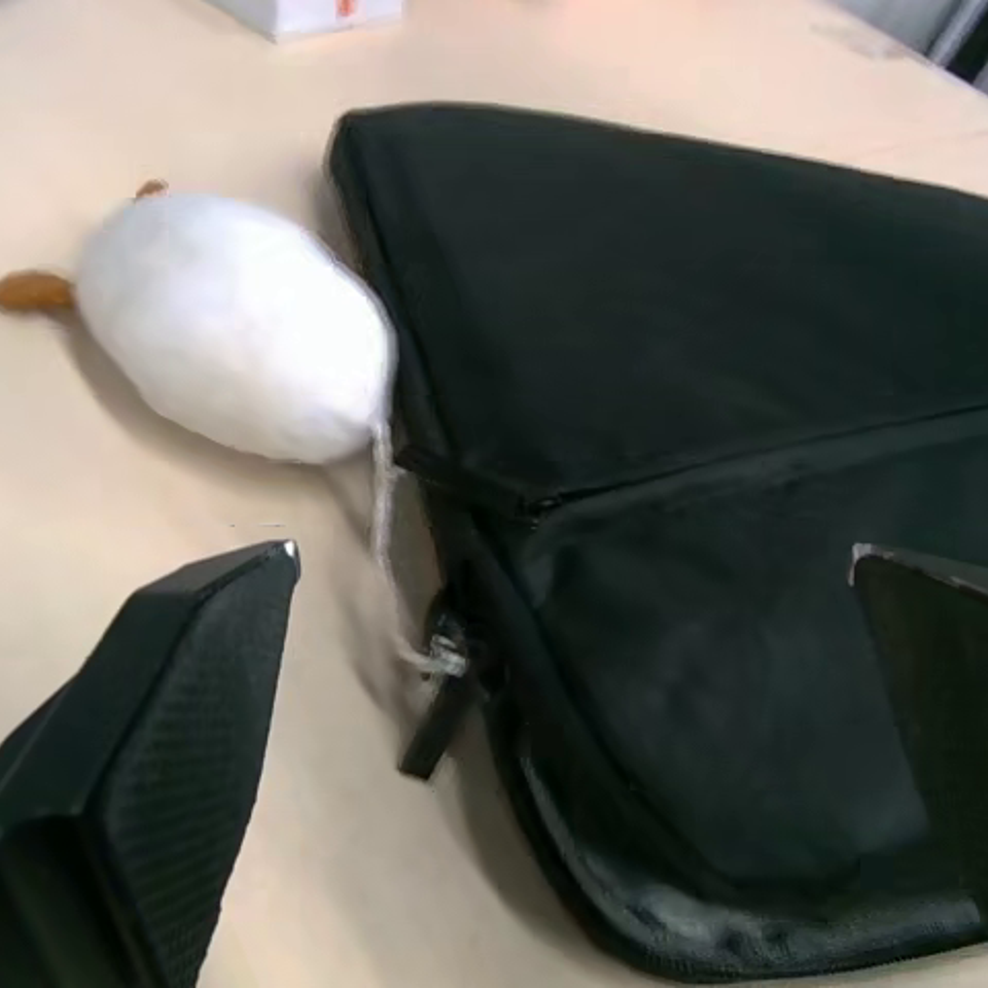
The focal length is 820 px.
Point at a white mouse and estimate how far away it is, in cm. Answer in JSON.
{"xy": [239, 328], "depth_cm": 18.9}
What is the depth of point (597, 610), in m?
0.16
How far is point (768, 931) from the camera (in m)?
0.14
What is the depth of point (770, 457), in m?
0.19
